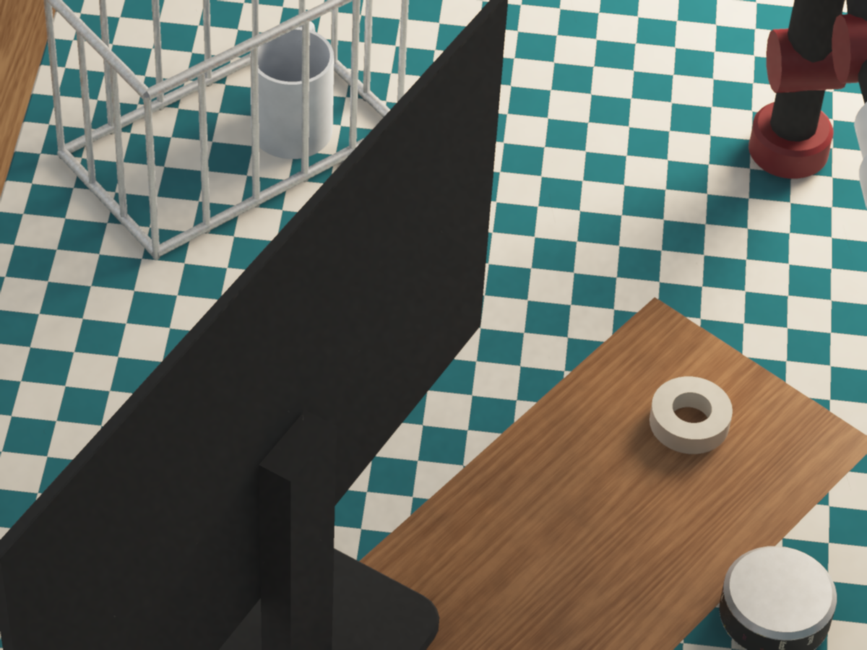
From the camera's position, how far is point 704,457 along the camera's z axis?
82.39 inches

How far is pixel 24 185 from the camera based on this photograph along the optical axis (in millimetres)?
2255

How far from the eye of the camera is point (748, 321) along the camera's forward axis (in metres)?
2.189

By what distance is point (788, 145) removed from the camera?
89.61 inches

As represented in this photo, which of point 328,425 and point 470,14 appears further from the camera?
point 470,14

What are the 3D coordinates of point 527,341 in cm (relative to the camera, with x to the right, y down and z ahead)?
(7.7, 1.3, 216.5)

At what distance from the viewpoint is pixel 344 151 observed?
2.283 metres

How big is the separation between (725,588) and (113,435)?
2.083 ft

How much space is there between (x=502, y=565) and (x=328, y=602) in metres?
0.183

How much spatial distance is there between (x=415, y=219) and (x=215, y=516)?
0.248m

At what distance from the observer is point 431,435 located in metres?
2.096

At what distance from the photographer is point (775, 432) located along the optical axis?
6.931 ft

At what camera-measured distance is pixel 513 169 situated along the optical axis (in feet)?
7.521

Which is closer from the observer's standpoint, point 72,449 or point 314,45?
point 72,449

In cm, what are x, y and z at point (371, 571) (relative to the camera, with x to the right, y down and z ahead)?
(-4.7, 18.7, 199.5)

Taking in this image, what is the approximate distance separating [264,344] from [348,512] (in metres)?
0.426

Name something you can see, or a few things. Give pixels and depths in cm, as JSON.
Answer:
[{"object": "can", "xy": [777, 600], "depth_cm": 196.3}]

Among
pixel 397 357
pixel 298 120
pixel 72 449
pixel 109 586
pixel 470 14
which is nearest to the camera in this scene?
pixel 109 586
